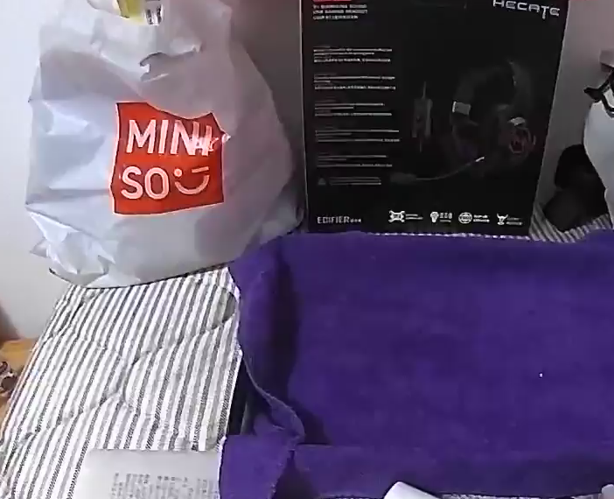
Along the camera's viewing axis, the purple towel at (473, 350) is 13.9 inches out.
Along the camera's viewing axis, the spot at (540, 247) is 15.9 inches out.
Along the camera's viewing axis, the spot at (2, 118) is 21.9 inches out.
